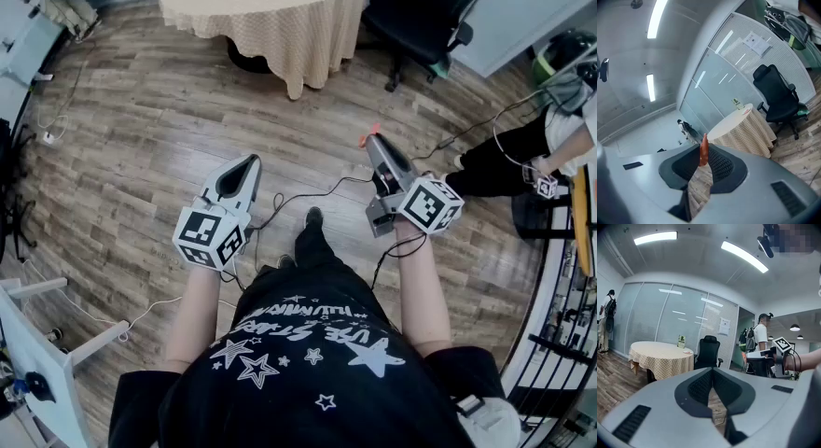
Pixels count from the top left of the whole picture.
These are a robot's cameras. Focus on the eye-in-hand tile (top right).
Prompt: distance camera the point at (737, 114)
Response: 1.087 metres

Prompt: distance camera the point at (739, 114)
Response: 0.995 metres

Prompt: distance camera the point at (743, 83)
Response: 1.281 metres

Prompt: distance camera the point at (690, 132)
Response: 2.727 metres

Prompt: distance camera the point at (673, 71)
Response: 2.343 metres

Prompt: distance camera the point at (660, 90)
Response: 2.643 metres

